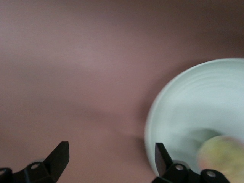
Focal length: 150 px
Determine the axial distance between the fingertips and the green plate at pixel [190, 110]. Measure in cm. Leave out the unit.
7.3
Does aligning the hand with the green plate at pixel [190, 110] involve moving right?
yes
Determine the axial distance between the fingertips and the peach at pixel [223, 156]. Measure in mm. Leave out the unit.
34
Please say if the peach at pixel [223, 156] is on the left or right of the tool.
right
